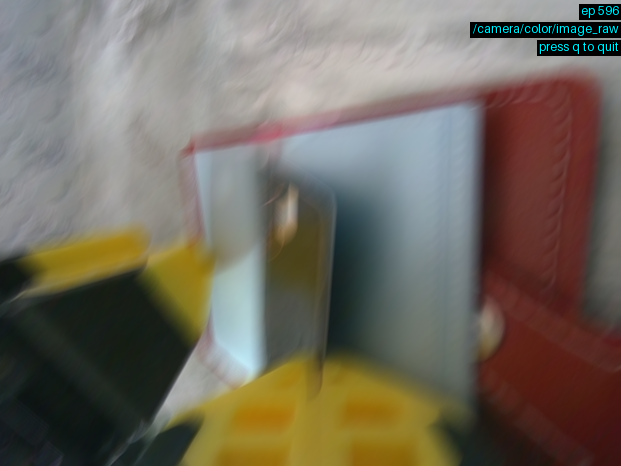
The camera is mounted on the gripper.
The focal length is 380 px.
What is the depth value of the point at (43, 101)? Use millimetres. Around 523 mm
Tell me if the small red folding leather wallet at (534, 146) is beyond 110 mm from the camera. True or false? False
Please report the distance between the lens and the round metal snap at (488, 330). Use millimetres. Around 71 mm
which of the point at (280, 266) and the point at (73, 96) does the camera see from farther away The point at (73, 96)
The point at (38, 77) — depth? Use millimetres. Around 516 mm
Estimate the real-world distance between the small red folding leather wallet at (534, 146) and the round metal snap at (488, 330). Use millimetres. Around 34 mm
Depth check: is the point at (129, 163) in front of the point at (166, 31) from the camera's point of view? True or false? False
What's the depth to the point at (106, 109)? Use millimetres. Around 328 mm
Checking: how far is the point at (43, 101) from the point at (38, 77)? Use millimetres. Around 30 mm
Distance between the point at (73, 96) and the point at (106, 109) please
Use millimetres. Around 176 mm
